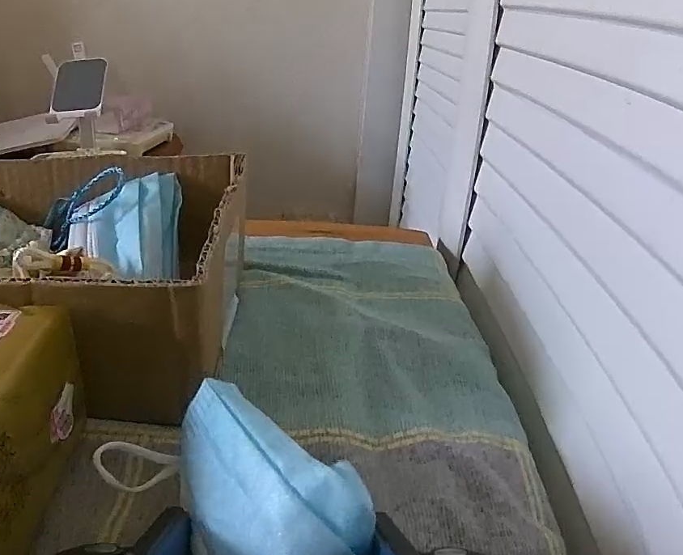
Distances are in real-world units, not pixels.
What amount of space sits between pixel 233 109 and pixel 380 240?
1.899 feet

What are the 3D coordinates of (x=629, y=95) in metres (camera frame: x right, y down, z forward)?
(0.107, -0.071, 0.199)

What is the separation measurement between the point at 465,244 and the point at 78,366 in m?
0.28

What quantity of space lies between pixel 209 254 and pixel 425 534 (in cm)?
11.9

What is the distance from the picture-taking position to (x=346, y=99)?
2.925 feet

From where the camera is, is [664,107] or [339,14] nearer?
[664,107]

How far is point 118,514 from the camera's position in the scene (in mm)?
173

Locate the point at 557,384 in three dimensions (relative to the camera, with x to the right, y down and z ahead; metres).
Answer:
(0.095, 0.044, 0.249)

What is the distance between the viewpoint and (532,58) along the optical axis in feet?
0.97

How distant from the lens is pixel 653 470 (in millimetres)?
168

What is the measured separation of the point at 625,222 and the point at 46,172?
0.28 meters

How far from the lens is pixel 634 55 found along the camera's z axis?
19.4 cm

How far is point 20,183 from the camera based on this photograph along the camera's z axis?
300 mm

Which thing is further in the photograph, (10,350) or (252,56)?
(252,56)

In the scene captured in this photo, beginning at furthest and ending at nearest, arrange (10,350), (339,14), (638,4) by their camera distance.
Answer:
(339,14)
(638,4)
(10,350)

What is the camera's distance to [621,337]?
0.660 feet

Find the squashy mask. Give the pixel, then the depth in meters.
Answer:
(266, 502), 0.114 meters

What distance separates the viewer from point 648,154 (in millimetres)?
187
